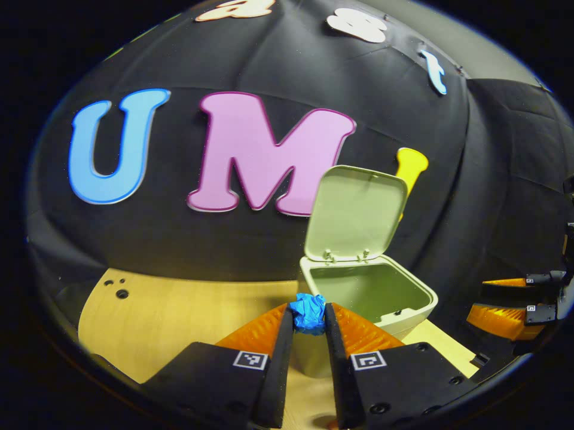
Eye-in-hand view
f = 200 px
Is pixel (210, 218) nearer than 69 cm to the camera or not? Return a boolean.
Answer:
True
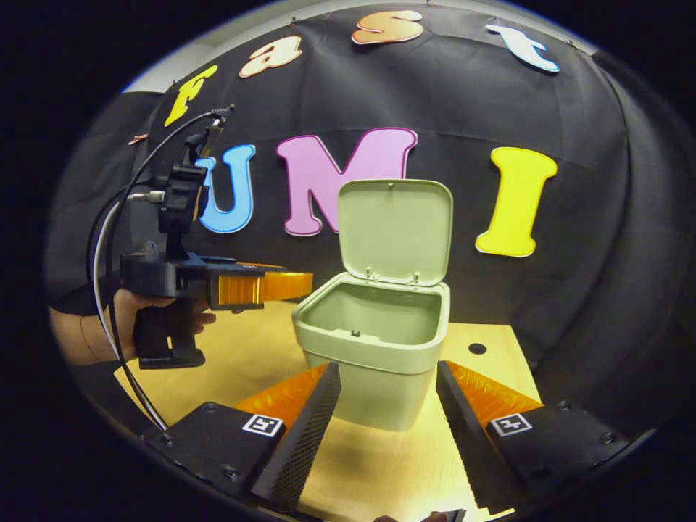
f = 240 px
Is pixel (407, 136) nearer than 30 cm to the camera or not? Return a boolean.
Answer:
False
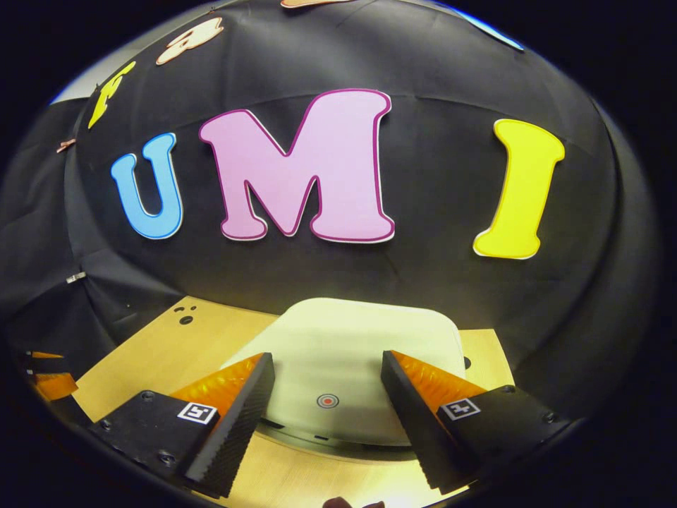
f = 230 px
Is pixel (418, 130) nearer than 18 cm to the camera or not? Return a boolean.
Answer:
False
